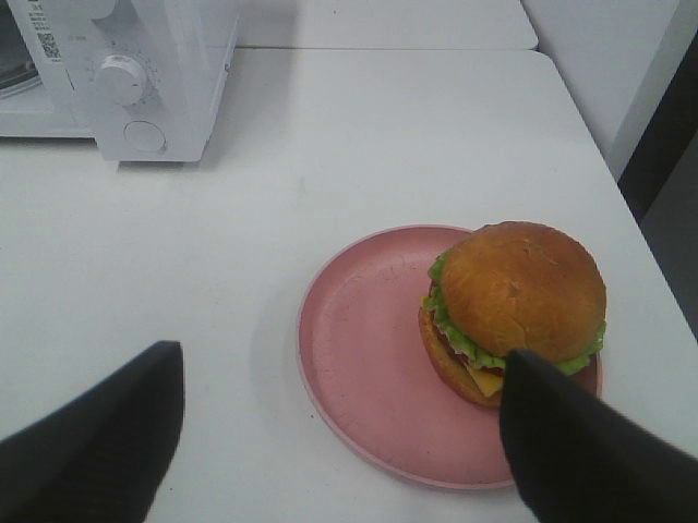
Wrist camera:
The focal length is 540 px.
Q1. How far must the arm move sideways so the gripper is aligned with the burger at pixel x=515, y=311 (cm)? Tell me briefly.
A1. To be in line with the burger at pixel x=515, y=311, the fingertips should slide 8.7cm right.

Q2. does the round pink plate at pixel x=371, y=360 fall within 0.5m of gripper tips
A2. Yes.

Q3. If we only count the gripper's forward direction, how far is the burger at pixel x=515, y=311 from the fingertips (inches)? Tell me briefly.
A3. The axial distance from the jaws to the burger at pixel x=515, y=311 is 6.4in.

